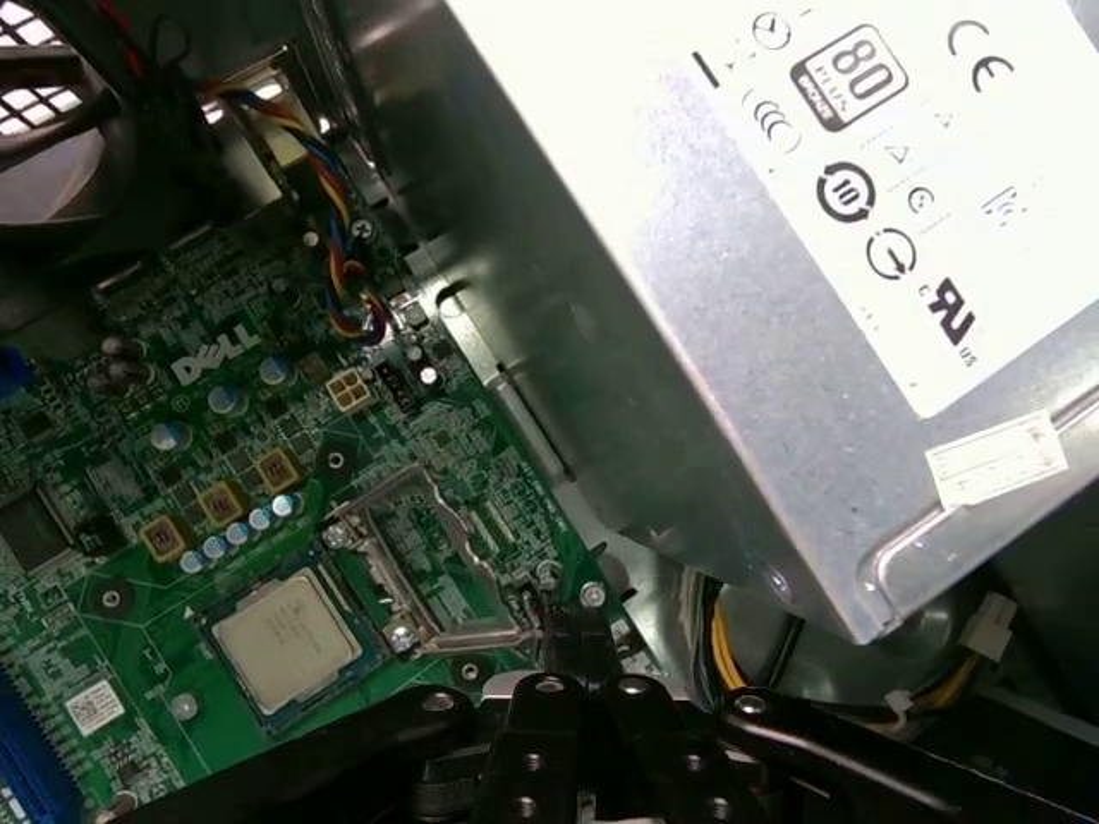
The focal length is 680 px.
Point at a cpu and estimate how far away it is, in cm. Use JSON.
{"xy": [284, 641], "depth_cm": 19.4}
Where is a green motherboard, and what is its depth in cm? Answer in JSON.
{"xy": [103, 517], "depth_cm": 19.7}
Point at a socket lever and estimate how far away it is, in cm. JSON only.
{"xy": [467, 641], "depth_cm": 20.5}
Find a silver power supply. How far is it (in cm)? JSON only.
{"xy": [773, 258], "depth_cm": 7.2}
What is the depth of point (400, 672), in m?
0.20
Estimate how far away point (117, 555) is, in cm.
19.7
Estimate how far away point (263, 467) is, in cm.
19.7
